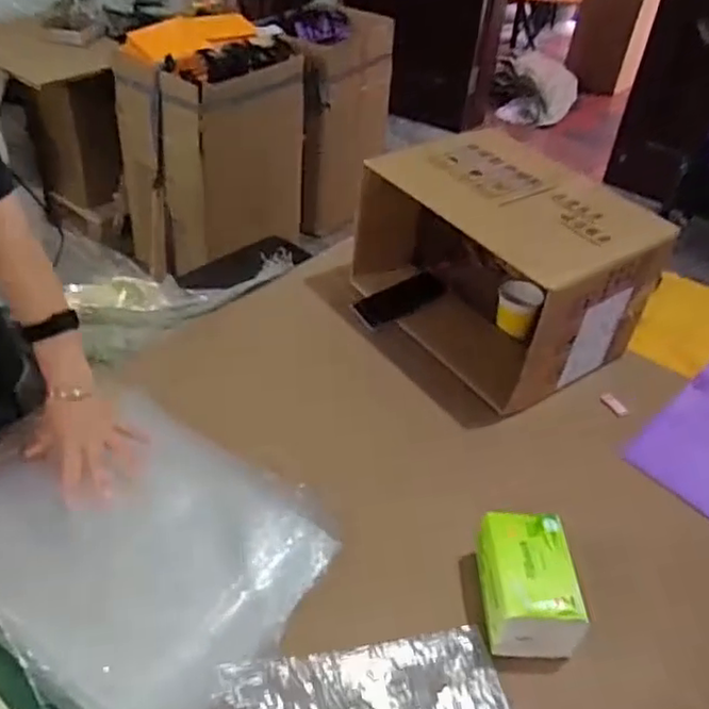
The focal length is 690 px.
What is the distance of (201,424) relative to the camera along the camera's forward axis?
43.94 inches

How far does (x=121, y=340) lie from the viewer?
106.0 centimetres

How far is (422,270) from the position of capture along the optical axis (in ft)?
3.770

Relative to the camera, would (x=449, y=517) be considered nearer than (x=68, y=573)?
No

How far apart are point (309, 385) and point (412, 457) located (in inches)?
8.11

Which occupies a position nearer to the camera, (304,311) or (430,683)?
(430,683)

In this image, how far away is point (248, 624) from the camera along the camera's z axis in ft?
2.362

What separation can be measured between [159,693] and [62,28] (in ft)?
6.415

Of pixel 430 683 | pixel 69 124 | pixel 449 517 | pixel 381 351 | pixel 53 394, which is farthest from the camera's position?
pixel 69 124

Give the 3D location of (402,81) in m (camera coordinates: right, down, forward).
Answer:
(0.195, -1.099, 2.783)

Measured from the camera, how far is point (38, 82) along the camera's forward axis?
1.825 meters

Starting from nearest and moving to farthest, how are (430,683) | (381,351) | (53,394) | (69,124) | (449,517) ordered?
(430,683)
(53,394)
(449,517)
(381,351)
(69,124)

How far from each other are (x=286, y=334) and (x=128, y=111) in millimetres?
1055

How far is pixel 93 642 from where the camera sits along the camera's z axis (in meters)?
0.674

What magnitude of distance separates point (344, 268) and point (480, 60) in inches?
71.89

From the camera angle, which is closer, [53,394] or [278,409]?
[53,394]

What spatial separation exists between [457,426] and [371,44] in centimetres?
141.2

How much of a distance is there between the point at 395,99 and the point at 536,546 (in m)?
2.401

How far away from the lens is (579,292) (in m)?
0.881

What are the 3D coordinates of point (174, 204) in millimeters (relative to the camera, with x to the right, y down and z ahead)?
(-496, -411, 1900)

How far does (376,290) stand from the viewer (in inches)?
44.94

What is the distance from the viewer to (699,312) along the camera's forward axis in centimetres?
134.3

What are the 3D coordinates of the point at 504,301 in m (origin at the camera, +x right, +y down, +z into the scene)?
(0.232, -0.082, 1.072)
